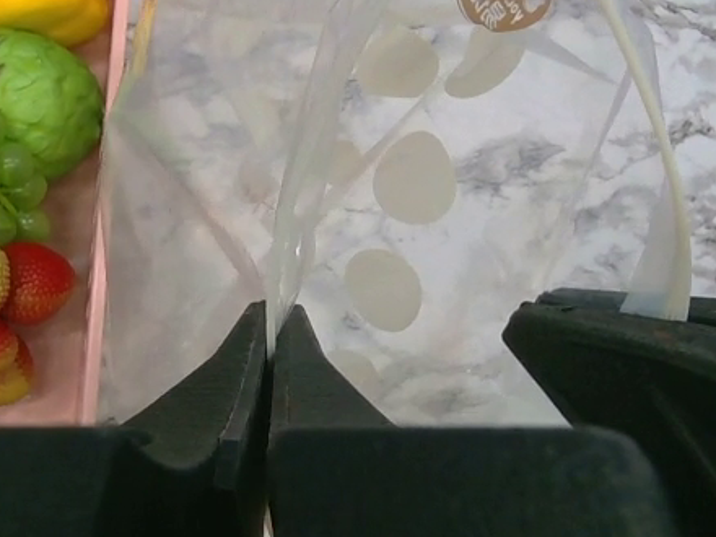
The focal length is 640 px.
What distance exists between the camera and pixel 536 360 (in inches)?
5.83

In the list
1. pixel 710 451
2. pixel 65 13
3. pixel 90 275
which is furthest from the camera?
pixel 65 13

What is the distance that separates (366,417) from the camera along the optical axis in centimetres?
8.3

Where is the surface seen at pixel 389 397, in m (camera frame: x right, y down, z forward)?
(0.018, 0.078, 0.393)

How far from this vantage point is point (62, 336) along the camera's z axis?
0.320 metres

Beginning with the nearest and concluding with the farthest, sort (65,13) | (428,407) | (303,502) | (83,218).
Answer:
1. (303,502)
2. (65,13)
3. (83,218)
4. (428,407)

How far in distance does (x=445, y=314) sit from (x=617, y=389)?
283 mm

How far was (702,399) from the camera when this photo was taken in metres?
0.113

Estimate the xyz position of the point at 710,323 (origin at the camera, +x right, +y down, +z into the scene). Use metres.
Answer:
(0.064, 0.010, 0.122)

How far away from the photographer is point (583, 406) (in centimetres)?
14.1

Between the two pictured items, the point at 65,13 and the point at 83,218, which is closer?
the point at 65,13

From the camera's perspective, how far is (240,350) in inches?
4.32

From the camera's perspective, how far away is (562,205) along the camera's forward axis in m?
0.454

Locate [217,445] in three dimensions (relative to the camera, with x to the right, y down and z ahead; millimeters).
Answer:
(-16, 20, 71)

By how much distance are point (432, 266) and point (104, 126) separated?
0.217 m

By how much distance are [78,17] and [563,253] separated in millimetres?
337

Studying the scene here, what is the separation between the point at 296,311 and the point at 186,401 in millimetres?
53

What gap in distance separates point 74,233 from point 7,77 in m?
0.093

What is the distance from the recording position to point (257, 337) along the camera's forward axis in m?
0.118

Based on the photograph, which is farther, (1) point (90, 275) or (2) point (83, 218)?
(2) point (83, 218)

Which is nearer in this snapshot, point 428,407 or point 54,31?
point 54,31

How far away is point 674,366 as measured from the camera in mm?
116

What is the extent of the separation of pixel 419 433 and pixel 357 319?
35.8 cm
